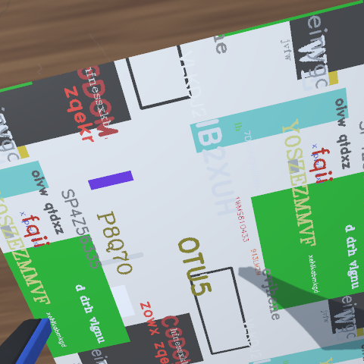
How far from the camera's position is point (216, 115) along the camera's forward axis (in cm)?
15.8

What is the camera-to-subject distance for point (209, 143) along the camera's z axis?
0.162 meters

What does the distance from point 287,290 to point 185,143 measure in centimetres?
9.7

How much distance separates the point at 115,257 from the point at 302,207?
3.86 inches

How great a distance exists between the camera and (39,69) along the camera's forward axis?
154 mm

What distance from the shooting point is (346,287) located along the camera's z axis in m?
0.186

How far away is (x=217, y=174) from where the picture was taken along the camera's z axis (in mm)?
167

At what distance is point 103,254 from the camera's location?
0.182 m

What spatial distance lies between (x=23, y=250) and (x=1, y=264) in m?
0.015

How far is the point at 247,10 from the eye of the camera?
0.471ft

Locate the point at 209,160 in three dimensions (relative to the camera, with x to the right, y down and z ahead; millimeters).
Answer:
(13, -10, 165)

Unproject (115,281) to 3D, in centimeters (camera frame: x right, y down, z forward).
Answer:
(-3.4, 5.2, 18.7)

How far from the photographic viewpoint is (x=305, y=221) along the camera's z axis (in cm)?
17.4

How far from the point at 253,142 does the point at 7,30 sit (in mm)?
113

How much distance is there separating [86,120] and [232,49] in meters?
0.071

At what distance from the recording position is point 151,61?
0.151 m

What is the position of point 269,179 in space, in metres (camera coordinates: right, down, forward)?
(0.042, -0.001, 0.167)
